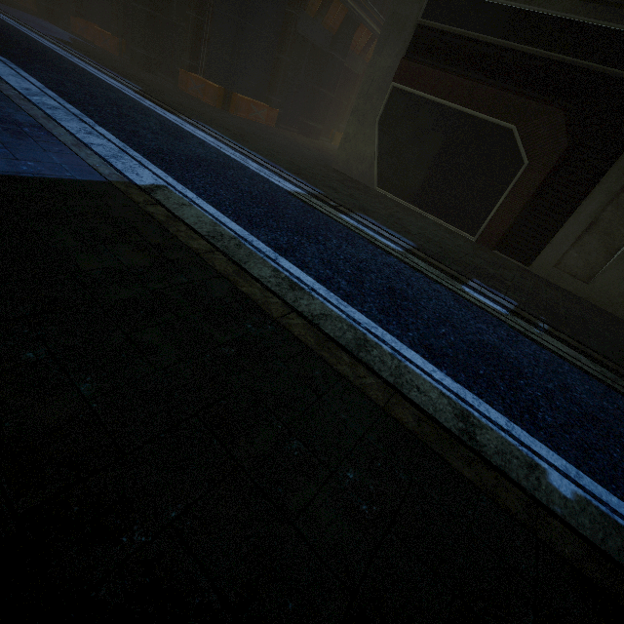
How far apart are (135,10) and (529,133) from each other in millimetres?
19236

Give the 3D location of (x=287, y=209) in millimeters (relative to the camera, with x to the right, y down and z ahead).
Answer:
(-482, -1992, 6043)

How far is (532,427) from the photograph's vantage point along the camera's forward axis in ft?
10.2

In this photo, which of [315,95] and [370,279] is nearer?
[370,279]

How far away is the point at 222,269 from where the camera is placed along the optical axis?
3371 millimetres

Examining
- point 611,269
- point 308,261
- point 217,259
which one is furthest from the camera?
point 611,269

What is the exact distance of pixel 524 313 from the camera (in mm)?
5980

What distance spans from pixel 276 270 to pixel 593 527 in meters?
3.65

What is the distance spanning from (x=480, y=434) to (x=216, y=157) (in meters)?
7.58

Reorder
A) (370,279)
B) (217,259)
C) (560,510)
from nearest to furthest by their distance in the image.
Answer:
(560,510)
(217,259)
(370,279)

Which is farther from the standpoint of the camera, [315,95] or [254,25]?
[315,95]

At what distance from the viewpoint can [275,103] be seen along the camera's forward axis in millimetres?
16500

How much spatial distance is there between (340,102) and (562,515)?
2415cm

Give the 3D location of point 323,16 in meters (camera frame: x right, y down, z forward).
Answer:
(0.55, -14.40, 15.19)

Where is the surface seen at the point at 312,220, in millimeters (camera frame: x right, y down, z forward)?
(9, -1759, 6020)

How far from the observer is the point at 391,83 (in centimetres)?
1063

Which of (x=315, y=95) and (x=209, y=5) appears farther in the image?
(x=315, y=95)

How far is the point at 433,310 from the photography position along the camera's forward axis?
4582mm

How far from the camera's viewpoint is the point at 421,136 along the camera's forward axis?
1058cm

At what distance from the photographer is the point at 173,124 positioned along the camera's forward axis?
862cm

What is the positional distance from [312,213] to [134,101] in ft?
23.8

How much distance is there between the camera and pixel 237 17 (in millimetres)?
13398

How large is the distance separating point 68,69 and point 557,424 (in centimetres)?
1474
